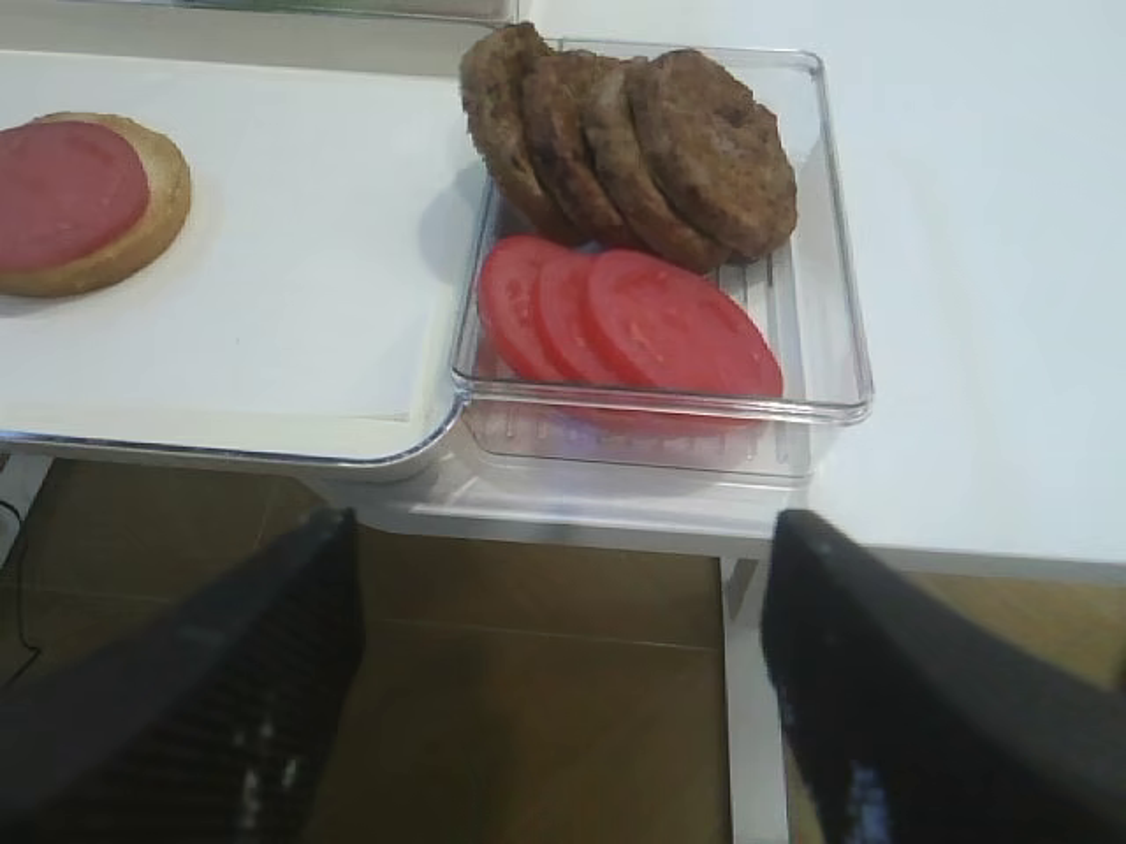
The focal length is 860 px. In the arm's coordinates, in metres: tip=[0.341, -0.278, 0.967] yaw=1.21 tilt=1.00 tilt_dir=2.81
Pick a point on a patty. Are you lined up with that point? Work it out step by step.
Patty: at (713, 150)
Spot straight below the gripper: (584, 792)
Error right in the image ≈ 0.055 m
Error up in the image ≈ 0.224 m
Image right, in the arm's axes = (cos(yaw), sin(yaw)) = (cos(1.21), sin(1.21)) = (0.353, 0.936)
Image up, in the arm's axes = (-sin(yaw), cos(yaw)) = (-0.936, 0.353)
Move = error right · image right + error up · image up = 0.055 · (0.353, 0.936) + 0.224 · (-0.936, 0.353) = (-0.190, 0.131) m
Target = tip + move = (0.341, -0.278) + (-0.190, 0.131) = (0.151, -0.147) m
Length of the move = √((-0.190)² + 0.131²) = 0.231 m
Lined up (within 0.02 m)? 0.231 ≥ 0.02, so no
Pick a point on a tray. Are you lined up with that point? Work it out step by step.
Tray: at (799, 294)
Spot straight below the gripper: (584, 792)
Error right in the image ≈ 0.093 m
Error up in the image ≈ 0.191 m
Image right, in the arm's axes = (cos(yaw), sin(yaw)) = (cos(1.21), sin(1.21)) = (0.353, 0.936)
Image up, in the arm's axes = (-sin(yaw), cos(yaw)) = (-0.936, 0.353)
Move = error right · image right + error up · image up = 0.093 · (0.353, 0.936) + 0.191 · (-0.936, 0.353) = (-0.146, 0.154) m
Target = tip + move = (0.341, -0.278) + (-0.146, 0.154) = (0.195, -0.124) m
Length of the move = √((-0.146)² + 0.154²) = 0.212 m
Lined up (within 0.02 m)? 0.212 ≥ 0.02, so no
